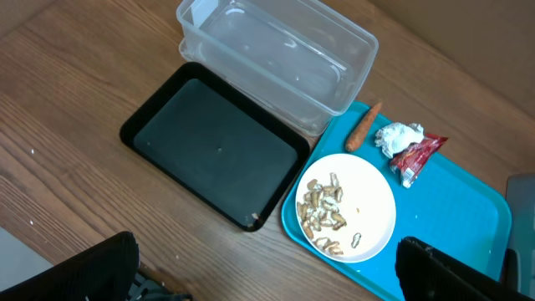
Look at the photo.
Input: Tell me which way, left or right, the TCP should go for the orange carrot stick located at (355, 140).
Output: right
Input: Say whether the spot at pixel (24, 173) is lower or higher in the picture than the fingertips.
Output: higher
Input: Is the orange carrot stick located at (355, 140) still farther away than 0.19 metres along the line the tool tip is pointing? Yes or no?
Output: yes
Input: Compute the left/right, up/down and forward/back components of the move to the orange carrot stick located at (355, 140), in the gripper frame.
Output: right 0.162 metres, down 0.132 metres, forward 0.392 metres
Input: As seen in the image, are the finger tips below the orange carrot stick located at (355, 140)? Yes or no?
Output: yes
